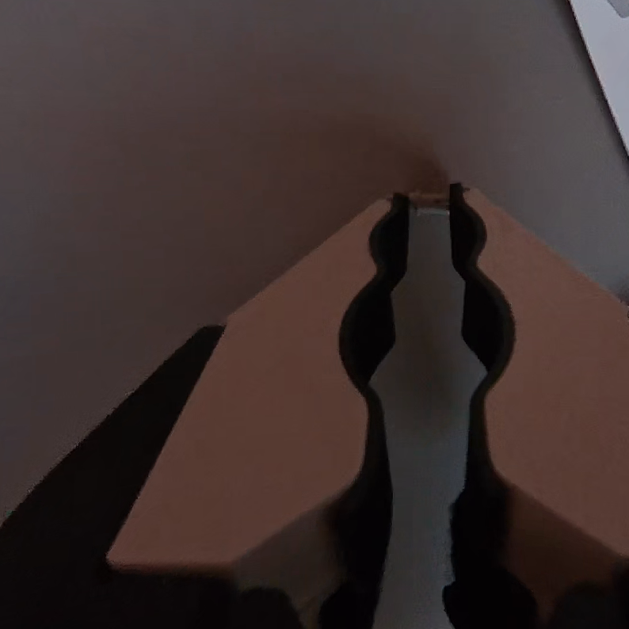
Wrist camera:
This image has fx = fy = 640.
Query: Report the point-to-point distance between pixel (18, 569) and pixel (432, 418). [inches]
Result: 3.7
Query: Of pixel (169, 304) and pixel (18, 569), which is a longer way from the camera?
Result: pixel (169, 304)
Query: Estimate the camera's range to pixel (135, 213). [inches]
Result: 6.4
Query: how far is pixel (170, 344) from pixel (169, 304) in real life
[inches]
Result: 0.4
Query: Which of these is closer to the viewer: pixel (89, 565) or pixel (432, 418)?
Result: pixel (89, 565)
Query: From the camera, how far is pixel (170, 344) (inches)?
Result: 6.3
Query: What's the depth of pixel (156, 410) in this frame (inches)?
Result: 3.5
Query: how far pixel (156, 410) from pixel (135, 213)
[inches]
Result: 3.4
